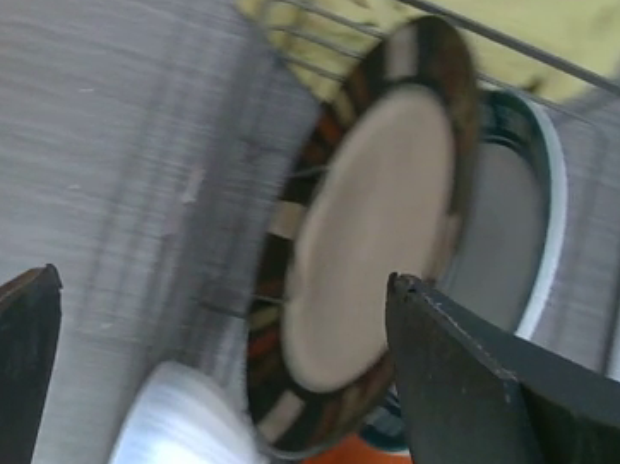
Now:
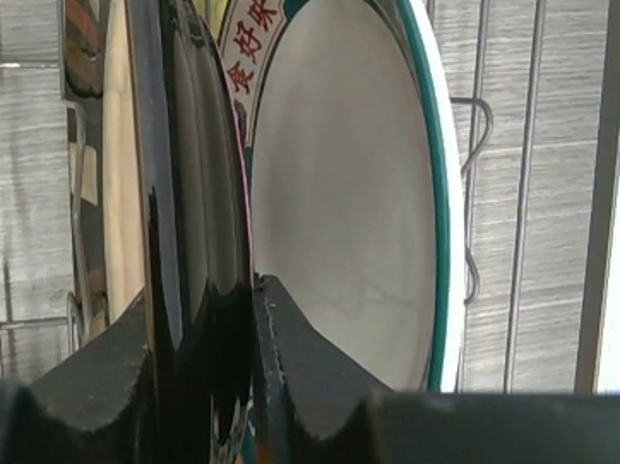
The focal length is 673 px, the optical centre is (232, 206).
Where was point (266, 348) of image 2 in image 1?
on the gripper
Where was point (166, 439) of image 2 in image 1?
on the gripper
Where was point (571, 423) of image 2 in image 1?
on the gripper
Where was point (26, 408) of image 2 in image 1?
on the gripper
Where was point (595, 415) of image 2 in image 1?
on the gripper
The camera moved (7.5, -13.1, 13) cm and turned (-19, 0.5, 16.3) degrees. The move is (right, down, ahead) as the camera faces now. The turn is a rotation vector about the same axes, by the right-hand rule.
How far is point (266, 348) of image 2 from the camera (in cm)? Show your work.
Match in image 1: it moves with the camera, so can't triangulate
Depth ≈ 9.8 cm
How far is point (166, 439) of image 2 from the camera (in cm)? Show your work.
Match in image 1: it moves with the camera, so can't triangulate
Depth ≈ 8.8 cm
